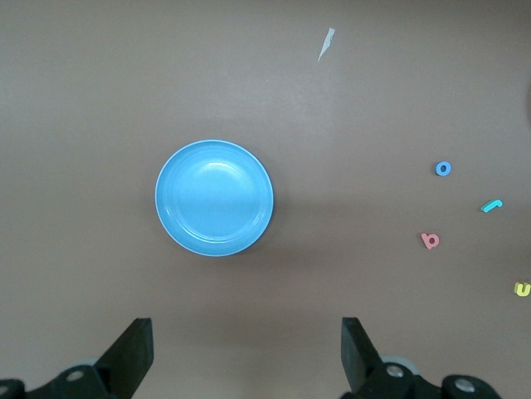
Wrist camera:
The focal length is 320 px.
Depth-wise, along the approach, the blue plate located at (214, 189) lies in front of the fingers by 15.4 inches.
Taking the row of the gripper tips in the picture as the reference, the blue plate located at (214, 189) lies above it.
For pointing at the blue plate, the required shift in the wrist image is up.
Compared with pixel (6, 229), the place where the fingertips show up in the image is lower.
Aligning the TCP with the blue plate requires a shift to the left.
